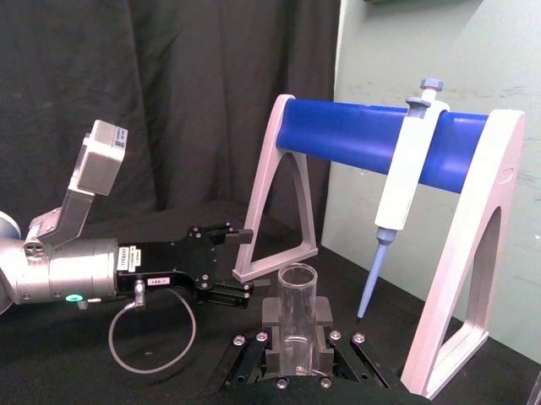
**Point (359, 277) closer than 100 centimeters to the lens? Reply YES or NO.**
YES

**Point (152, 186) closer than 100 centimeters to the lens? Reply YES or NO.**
YES

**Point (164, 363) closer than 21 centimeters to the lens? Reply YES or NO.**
NO

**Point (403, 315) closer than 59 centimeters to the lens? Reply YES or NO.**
YES

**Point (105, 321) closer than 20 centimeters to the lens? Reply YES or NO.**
NO

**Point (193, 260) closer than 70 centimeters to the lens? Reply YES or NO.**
YES

